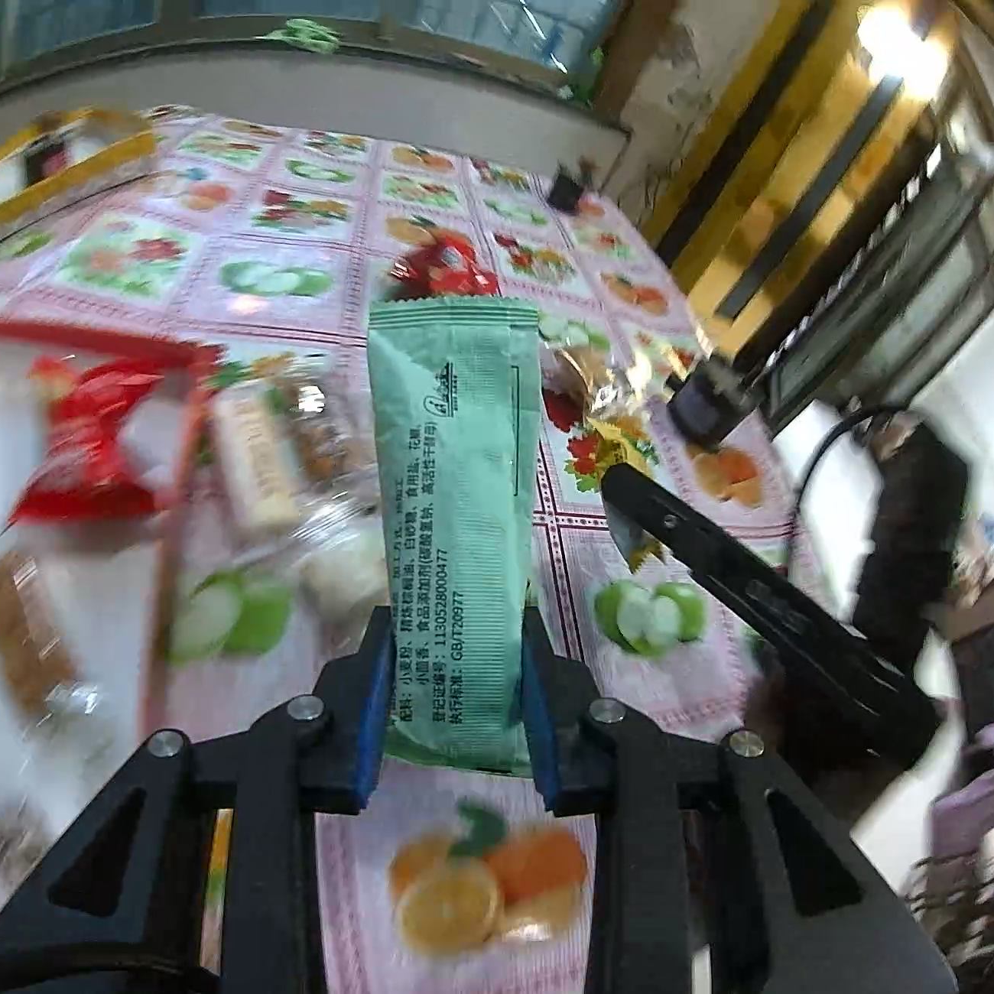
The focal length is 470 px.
**is the long green snack packet near column 459, row 459 thinner than 1.8cm across
Yes or no?**
No

**Is the red packet near column 84, row 436 or is the long green snack packet near column 459, row 459 the farther one from the camera? Answer in a sentence.**
The red packet is further away.

**Depth reading at the cream bar, in centimetres? Round it. Answer in a sentence.**
I'd say 21cm.

